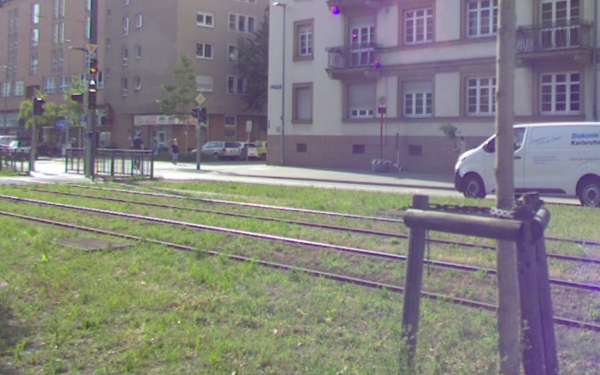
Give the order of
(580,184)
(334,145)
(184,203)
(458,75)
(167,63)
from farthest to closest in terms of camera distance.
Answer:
1. (167,63)
2. (334,145)
3. (458,75)
4. (184,203)
5. (580,184)

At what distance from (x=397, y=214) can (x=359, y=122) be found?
20772 millimetres

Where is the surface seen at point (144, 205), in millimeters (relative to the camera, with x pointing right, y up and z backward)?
(-3491, -376, -18064)

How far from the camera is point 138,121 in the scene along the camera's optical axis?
68.7 metres

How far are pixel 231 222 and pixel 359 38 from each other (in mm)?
23332

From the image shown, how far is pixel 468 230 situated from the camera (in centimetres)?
1262

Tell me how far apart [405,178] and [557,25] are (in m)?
9.16

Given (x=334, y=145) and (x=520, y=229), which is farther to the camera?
(x=334, y=145)

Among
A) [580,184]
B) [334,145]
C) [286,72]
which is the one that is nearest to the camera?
[580,184]

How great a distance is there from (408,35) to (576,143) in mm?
18389

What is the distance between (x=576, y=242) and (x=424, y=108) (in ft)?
70.6

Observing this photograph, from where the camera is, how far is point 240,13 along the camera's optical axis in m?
67.3

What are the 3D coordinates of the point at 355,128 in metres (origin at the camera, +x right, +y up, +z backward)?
(2.63, 2.68, -35.30)

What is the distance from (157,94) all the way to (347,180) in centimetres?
3862

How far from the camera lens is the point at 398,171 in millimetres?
32629

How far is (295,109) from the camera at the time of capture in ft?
127

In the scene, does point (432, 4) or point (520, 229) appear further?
point (432, 4)

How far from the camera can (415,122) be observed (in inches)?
1266

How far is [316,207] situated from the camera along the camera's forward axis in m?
16.3

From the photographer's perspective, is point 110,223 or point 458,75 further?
point 458,75

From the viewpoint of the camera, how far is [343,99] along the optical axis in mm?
35903

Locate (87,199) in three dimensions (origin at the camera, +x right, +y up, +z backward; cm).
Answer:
(-534, -24, -2033)

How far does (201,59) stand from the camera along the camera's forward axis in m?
65.3
